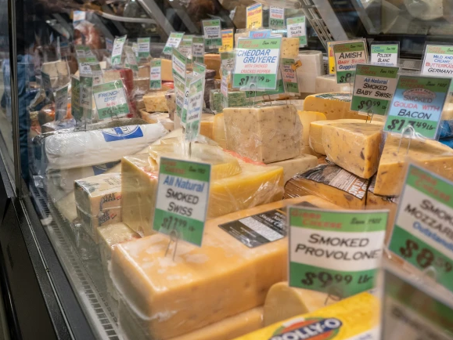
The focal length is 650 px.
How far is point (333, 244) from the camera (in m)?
0.676
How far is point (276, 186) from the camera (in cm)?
103.8
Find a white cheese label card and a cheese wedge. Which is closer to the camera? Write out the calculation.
White cheese label card: at (335, 249), depth ≈ 67.7 cm
Cheese wedge: at (205, 271), depth ≈ 78.3 cm
Compare the depths: 67.7 < 78.3
Closer: white cheese label card
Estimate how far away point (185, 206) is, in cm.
76.8
